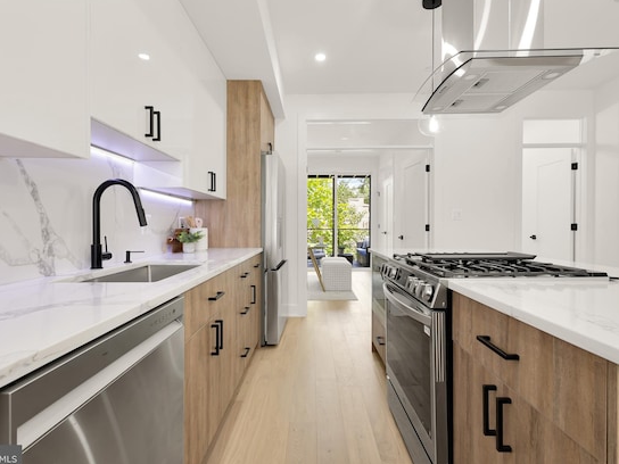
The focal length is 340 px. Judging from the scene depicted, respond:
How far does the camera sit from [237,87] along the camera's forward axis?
3.14 meters

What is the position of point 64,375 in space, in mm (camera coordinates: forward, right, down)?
(634, -453, 265)

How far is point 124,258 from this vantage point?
6.36ft

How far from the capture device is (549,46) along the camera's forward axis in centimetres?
323

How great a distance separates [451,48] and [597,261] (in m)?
3.91

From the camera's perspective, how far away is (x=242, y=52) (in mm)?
2635

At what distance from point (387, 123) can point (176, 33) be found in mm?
3397

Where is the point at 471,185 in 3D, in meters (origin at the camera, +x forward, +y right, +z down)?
(4.25, 2.00, -0.57)

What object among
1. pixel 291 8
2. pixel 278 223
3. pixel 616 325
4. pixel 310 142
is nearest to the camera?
pixel 616 325

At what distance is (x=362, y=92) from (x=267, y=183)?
1946 mm

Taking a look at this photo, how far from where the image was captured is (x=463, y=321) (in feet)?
4.12

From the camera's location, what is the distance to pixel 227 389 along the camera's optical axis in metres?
1.88

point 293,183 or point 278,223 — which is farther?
point 293,183

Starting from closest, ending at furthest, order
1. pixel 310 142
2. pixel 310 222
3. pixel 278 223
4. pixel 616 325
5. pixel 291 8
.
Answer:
pixel 616 325 < pixel 291 8 < pixel 278 223 < pixel 310 142 < pixel 310 222

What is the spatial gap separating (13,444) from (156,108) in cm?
154

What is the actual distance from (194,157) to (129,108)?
80 centimetres

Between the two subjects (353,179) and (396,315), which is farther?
(353,179)

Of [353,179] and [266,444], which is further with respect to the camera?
[353,179]

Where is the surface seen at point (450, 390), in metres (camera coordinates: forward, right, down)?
(1.38, 0.56, 0.63)

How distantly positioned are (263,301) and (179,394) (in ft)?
6.34

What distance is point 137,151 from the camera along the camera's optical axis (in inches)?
69.7

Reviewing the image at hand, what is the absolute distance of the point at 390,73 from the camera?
367cm

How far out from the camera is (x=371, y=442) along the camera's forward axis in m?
1.77
